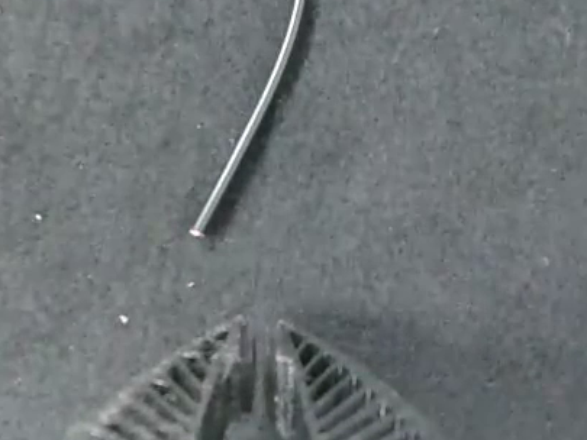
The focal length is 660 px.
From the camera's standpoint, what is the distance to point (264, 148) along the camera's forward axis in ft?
0.480

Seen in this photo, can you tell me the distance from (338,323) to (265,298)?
0.017 m

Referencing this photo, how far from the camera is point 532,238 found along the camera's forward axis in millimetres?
145

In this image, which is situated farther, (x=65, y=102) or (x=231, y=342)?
(x=65, y=102)

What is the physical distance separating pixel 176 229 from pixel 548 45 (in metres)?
0.093

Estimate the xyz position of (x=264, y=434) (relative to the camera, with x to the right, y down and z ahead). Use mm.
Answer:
(-6, 45, 136)

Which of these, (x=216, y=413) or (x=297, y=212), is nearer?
(x=216, y=413)

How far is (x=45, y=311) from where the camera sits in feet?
0.469

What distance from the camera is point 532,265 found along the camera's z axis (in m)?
0.144

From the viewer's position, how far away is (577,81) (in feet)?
0.486

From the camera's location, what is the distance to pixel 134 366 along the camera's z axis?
14.3 centimetres

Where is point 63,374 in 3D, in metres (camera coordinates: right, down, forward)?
(-0.050, 0.033, 0.142)

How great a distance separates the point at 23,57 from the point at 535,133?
11.5 cm

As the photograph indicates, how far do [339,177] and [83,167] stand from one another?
0.056 metres

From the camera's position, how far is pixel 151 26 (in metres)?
0.149

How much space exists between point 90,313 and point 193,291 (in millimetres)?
23

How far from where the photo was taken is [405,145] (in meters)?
0.147

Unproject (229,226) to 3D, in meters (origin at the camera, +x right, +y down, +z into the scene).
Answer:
(-0.014, 0.001, 0.145)

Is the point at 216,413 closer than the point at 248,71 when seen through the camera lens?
Yes

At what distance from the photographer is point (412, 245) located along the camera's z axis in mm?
145

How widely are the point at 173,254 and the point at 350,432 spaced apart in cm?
6.4
